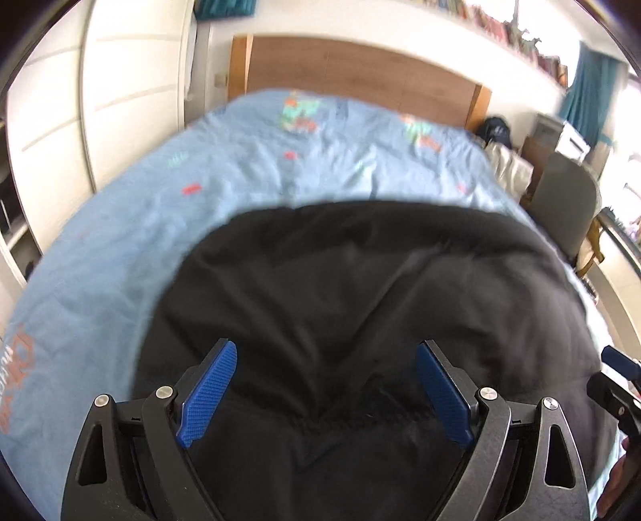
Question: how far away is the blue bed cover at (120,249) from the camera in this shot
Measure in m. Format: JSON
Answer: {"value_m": 0.289}

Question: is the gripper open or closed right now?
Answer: Open, jaws apart

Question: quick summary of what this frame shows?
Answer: A gripper's blue-padded jaws are over a bed with a blue patterned cover, with a black padded fabric item laid on it and a wooden headboard behind.

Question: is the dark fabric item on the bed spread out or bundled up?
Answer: It is spread out fairly flat on top of the bed.

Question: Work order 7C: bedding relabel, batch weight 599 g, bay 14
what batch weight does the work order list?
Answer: 599 g

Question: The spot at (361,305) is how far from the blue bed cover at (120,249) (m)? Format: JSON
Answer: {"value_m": 0.377}

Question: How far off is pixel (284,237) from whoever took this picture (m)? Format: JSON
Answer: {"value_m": 0.182}

